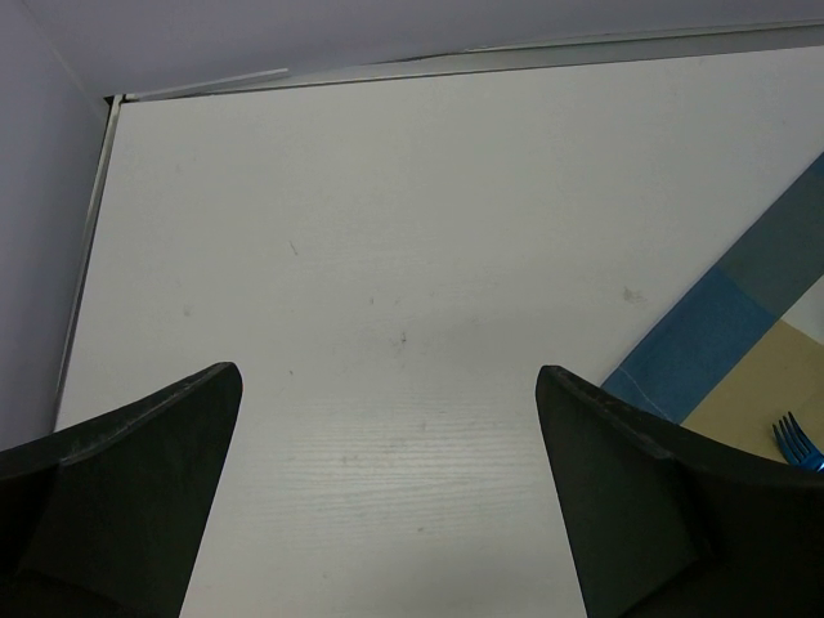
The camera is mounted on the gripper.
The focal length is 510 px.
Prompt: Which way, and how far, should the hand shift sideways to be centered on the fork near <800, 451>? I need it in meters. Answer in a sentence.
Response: Lining my fingers up with the fork near <800, 451> takes a sideways move of 0.288 meters to the right.

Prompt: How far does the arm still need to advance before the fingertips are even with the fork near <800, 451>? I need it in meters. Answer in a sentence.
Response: The along-axis distance from the fingertips to the fork near <800, 451> works out to 0.072 meters.

